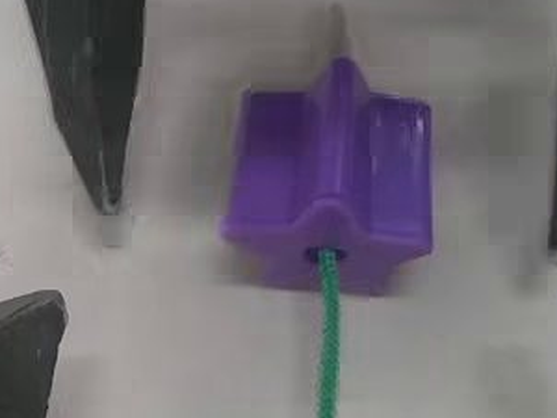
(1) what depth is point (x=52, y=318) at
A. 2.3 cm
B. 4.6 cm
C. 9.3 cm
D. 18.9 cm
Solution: C
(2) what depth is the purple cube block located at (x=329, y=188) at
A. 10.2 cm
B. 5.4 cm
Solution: A
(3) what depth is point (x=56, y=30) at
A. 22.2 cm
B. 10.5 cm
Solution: B
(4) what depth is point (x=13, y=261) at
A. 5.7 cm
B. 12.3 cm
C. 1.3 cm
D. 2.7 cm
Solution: B
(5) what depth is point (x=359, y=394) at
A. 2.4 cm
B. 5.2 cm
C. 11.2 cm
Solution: C
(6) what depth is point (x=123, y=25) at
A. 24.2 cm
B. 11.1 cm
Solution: B
